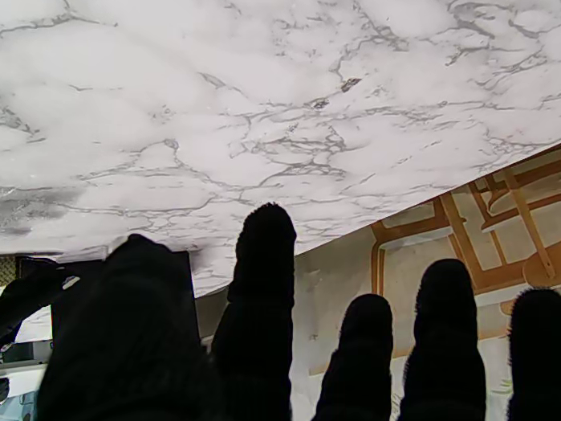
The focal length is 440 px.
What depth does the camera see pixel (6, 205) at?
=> About 34.8 centimeters
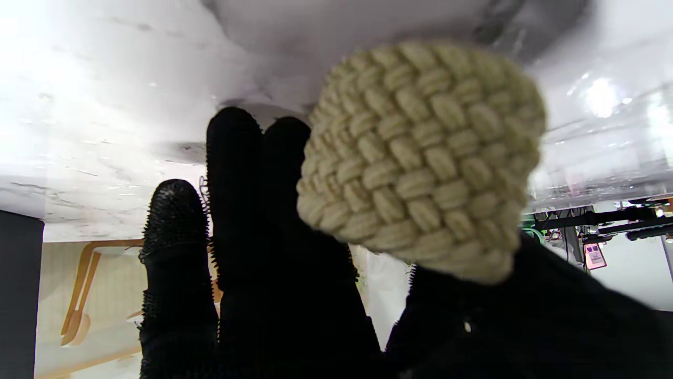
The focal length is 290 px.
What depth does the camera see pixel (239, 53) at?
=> About 6.2 centimeters
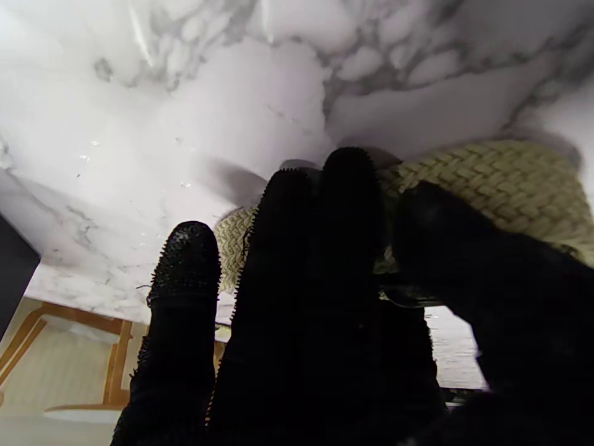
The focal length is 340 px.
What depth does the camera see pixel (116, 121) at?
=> About 11.4 centimeters
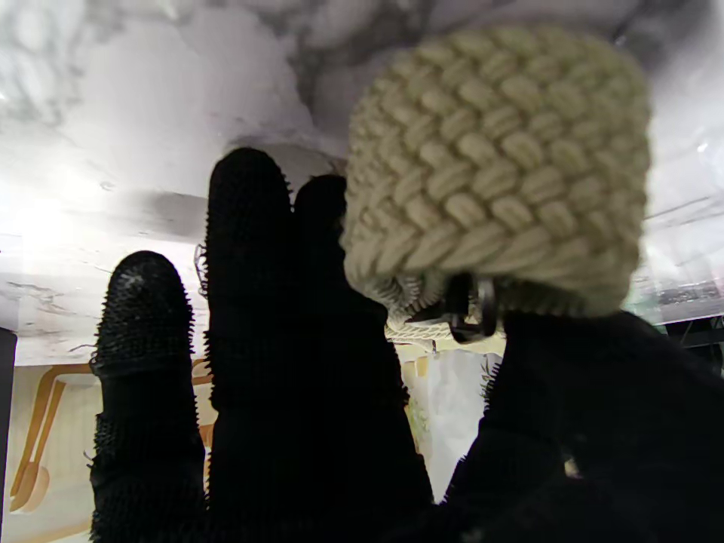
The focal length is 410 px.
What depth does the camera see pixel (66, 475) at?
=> About 47.5 centimeters
